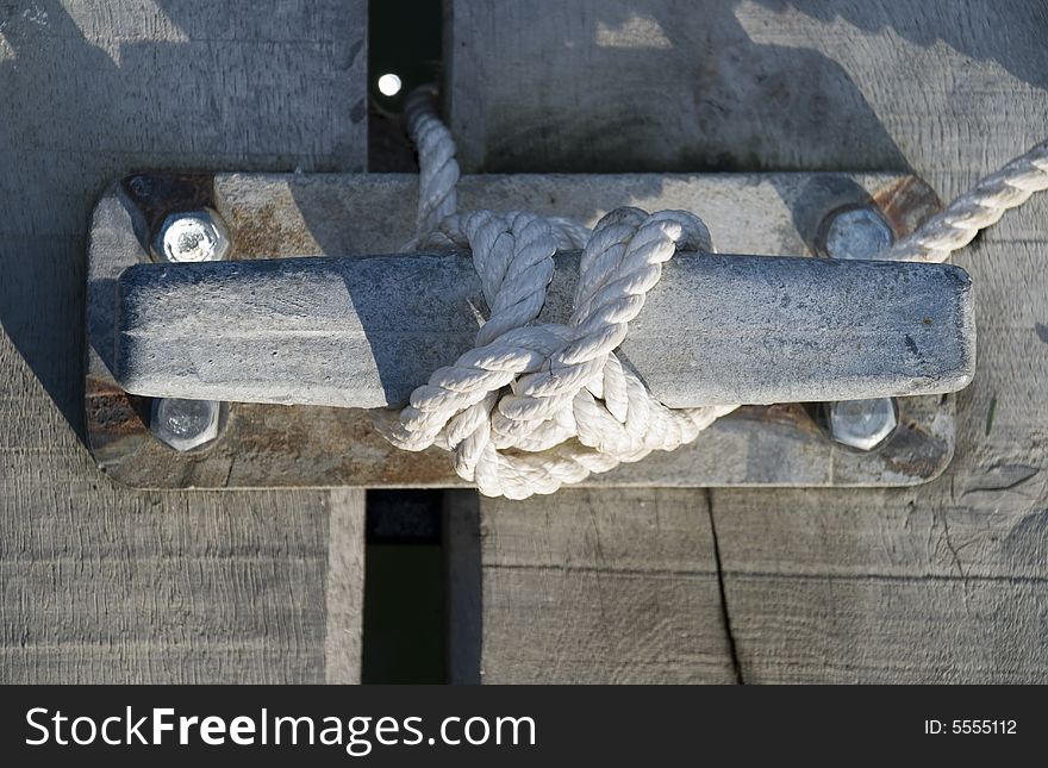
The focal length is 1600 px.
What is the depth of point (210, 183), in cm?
68.1
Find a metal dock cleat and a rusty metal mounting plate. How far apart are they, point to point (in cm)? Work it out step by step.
Metal dock cleat: at (397, 317), depth ≈ 60.3 cm
Rusty metal mounting plate: at (384, 232), depth ≈ 69.0 cm
Offset across the image ≈ 4.2 cm
Depth offset = 69.0 − 60.3 = 8.7 cm
Straight-line distance = √(offset across the image² + depth offset²) = √(4.2² + 8.7²) = 9.7 cm
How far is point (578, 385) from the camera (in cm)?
58.1
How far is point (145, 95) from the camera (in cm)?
68.2
